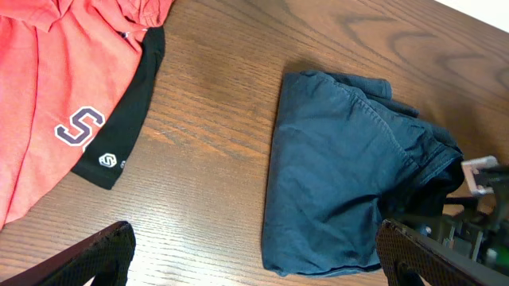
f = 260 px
[request] Tell me the along-axis distance from the gripper's tips to the red shirt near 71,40. (Unit: inches) A rough figure will do.
[reply] 10 inches.
[request] Please find the distance between the black garment near 99,166 and the gripper's fingertips. (Unit: inches) A rough figure will do.
[reply] 11 inches.
[request] Work out how far left or right the red shirt is from the claw. (Unit: inches) A rough figure will do.
[reply] Left by 8 inches.
[request] Measure the sideways offset of the blue cloth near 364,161 from the jaws. (Unit: inches) A rough figure will do.
[reply] Right by 7 inches.
[request] How much reach is still needed along the approach axis to get level with the blue cloth in inches? A rough figure will do.
[reply] 11 inches.
